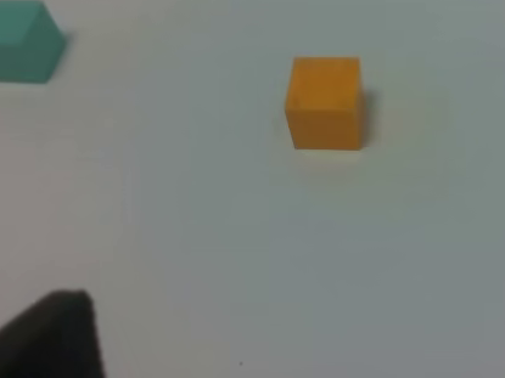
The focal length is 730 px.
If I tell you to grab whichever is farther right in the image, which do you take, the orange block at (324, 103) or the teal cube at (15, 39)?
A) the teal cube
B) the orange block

B

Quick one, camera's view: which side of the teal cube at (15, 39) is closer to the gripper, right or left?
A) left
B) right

B

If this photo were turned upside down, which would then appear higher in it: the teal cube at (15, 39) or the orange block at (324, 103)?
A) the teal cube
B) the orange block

B

